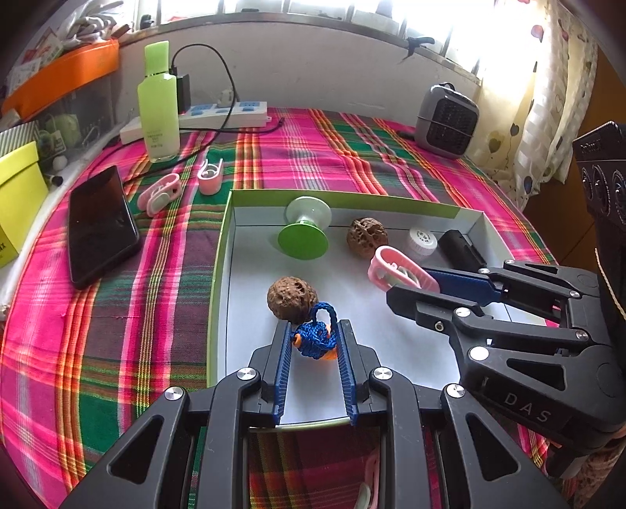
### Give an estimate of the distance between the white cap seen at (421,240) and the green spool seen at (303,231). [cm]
9.6 cm

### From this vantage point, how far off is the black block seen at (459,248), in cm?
18.0 cm

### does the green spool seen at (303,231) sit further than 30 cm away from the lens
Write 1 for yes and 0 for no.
0

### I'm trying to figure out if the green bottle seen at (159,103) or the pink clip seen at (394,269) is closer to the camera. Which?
the pink clip

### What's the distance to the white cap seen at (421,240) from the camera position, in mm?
177 mm

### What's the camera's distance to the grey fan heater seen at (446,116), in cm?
31.3 cm

